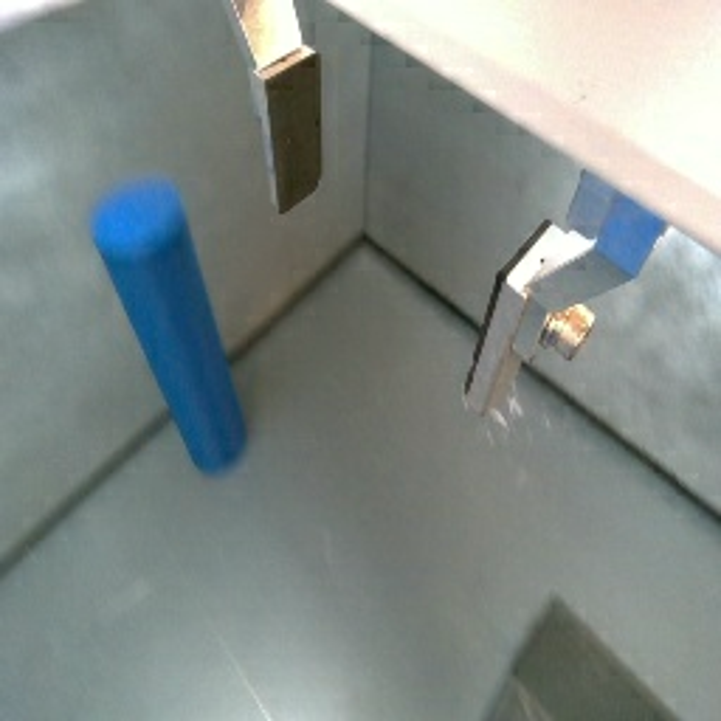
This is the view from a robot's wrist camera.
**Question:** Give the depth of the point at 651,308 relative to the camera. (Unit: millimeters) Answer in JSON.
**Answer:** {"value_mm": 288}

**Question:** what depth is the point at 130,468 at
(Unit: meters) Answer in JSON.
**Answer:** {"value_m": 0.307}

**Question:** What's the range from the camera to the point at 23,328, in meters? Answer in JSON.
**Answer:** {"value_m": 0.274}

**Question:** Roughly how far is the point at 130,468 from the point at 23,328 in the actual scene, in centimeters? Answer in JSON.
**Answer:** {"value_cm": 9.4}

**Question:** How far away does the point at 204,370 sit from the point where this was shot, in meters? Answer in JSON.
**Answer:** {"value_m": 0.245}

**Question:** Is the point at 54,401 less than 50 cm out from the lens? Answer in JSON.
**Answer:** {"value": true}

